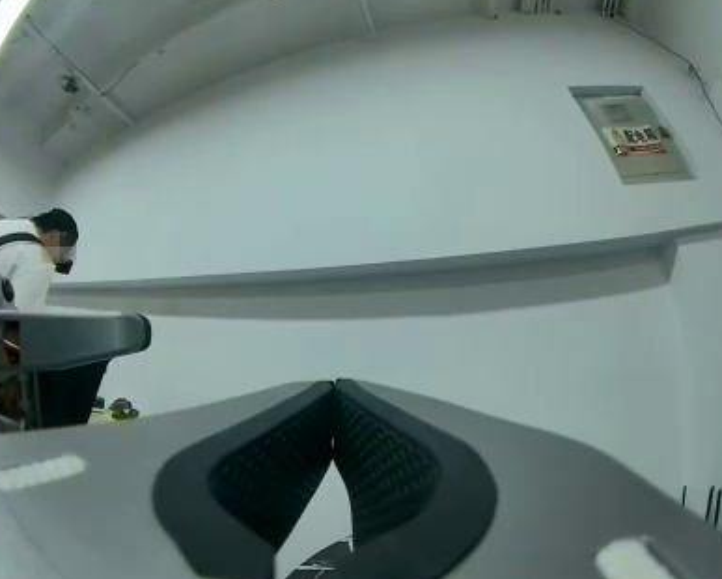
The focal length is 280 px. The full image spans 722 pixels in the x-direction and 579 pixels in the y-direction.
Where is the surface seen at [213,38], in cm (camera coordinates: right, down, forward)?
(-98.7, -168.2, 129.3)

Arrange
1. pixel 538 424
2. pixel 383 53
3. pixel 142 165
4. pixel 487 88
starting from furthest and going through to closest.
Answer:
pixel 142 165 → pixel 383 53 → pixel 487 88 → pixel 538 424

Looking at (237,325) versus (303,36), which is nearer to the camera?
(237,325)

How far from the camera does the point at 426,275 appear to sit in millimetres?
1038

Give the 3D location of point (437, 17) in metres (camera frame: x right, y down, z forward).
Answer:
(0.527, -1.648, 1.248)

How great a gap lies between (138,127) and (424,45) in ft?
7.869

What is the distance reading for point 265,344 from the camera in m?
1.108

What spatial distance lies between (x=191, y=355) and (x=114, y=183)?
1.590m

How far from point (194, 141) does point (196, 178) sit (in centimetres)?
37.0

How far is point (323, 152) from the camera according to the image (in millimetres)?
1123

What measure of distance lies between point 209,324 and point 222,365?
0.674ft

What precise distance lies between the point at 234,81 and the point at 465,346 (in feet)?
7.094

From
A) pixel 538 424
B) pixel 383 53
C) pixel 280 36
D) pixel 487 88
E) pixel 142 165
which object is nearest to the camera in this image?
pixel 538 424

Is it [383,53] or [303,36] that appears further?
[303,36]

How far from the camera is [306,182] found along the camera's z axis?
3.597 ft

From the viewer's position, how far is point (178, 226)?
1.220 meters

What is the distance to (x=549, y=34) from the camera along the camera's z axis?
102.2 cm

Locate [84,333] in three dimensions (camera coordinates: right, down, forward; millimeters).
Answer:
(-146, 30, 112)

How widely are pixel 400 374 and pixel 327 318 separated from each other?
0.337m

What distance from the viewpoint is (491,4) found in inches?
42.06

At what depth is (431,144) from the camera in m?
1.003

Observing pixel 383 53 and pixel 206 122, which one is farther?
pixel 206 122

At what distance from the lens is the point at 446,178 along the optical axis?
95.1cm
